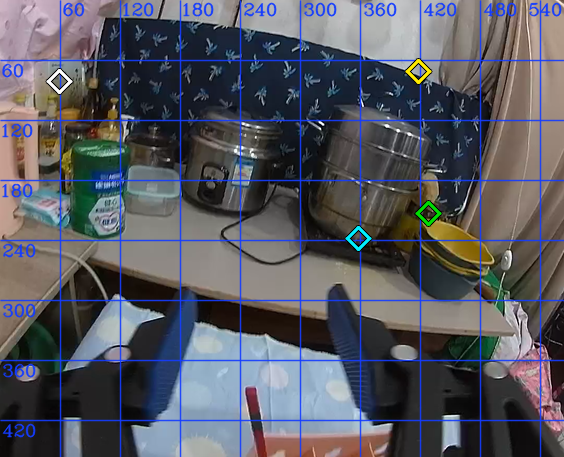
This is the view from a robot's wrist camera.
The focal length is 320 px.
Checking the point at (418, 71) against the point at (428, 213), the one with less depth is the point at (428, 213).
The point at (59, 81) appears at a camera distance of 74cm.
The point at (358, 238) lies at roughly 80cm from the camera.
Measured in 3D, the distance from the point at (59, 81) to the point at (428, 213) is 121cm.
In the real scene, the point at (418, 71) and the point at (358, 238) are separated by 74cm, point to point.
